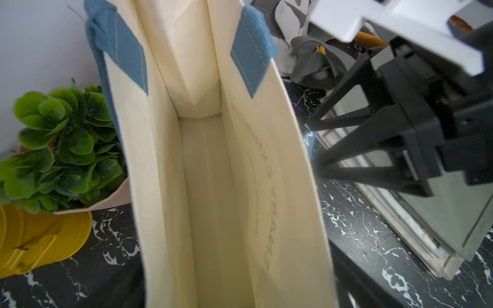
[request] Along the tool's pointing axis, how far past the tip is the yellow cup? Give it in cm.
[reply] Along the gripper's pointing direction, the yellow cup lies ahead of the fingertips by 7.4 cm.
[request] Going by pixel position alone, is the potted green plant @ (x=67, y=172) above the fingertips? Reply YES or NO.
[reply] YES.
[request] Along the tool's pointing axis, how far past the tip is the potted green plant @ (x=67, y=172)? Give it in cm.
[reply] Along the gripper's pointing direction, the potted green plant lies ahead of the fingertips by 7.5 cm.
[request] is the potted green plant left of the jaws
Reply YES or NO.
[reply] YES.
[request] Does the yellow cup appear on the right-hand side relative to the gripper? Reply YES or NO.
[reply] NO.
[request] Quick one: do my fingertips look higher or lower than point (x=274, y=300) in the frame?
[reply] The fingertips are higher in the frame.
